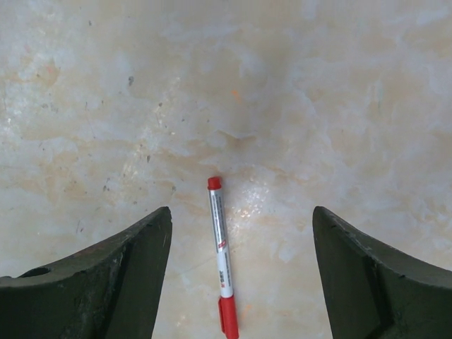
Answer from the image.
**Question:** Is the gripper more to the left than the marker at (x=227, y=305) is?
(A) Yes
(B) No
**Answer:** (B) No

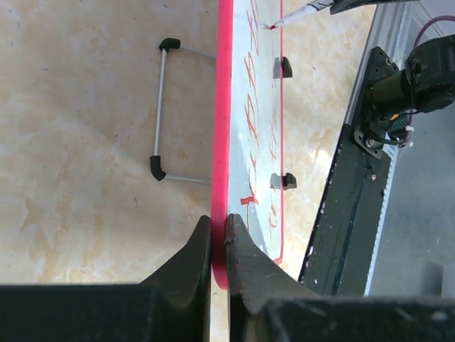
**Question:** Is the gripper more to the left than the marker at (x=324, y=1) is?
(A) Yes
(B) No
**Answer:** (A) Yes

